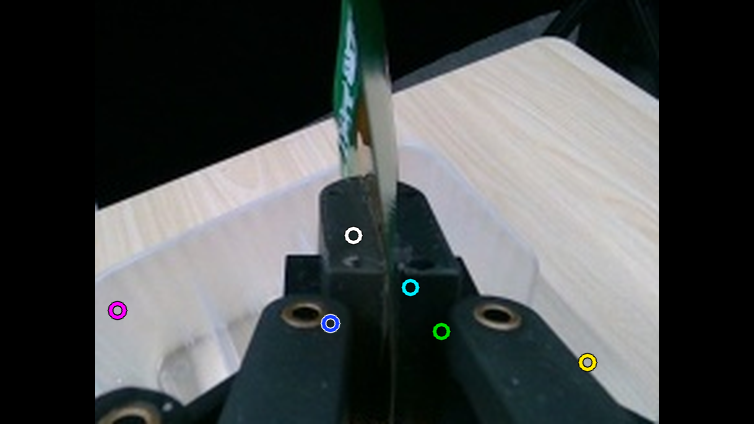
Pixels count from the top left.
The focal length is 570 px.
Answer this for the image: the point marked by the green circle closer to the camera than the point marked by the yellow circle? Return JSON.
{"estimate": true}
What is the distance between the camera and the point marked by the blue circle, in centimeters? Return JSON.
{"estimate_cm": 7.0}
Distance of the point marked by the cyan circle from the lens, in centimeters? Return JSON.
{"estimate_cm": 7.6}
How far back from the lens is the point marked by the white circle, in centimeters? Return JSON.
{"estimate_cm": 8.7}
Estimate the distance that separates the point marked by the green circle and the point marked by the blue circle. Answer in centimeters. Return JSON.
{"estimate_cm": 1.6}
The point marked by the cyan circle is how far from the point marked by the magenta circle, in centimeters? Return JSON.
{"estimate_cm": 30.6}
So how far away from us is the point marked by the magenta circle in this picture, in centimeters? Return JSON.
{"estimate_cm": 33.1}
